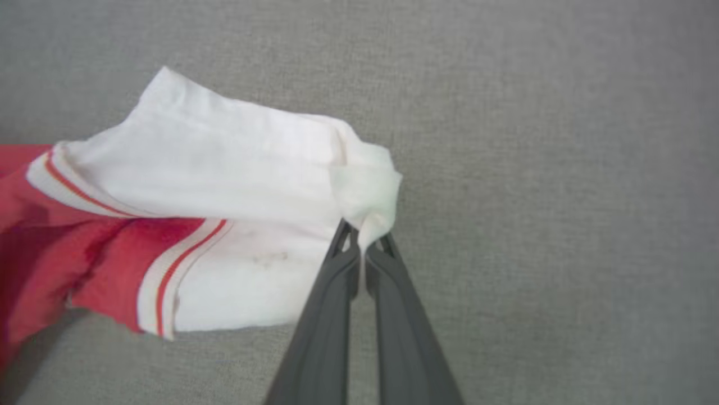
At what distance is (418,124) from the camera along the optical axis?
166mm

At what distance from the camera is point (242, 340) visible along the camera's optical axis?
153mm

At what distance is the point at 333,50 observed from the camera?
180 mm

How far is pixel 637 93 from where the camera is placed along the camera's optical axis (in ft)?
0.54

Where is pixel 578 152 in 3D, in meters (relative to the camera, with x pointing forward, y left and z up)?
(0.160, -0.132, 0.028)

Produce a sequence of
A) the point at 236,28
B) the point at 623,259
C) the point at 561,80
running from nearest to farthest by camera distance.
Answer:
the point at 623,259, the point at 561,80, the point at 236,28

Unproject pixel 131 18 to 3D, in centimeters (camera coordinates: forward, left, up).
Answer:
(20.2, 17.7, 14.2)

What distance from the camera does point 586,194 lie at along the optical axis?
155mm

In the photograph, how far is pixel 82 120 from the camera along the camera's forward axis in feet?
0.60

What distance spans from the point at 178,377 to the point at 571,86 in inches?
11.77

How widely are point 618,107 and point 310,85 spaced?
0.20m

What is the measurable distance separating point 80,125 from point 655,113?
15.23 inches

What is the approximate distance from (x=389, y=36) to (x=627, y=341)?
0.23 m

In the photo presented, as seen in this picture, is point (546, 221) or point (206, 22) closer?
point (546, 221)

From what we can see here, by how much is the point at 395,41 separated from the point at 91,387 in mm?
298

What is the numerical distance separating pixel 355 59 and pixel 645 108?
188mm

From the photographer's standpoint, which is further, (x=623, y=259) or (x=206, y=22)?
(x=206, y=22)

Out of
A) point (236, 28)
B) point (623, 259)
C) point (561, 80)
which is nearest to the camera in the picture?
point (623, 259)

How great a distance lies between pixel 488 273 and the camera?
5.94 inches

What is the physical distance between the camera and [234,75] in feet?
0.59

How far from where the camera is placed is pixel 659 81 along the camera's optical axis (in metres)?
0.17

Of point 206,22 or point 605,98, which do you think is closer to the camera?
point 605,98

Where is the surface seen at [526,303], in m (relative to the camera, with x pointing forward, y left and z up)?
(0.148, -0.092, -0.057)
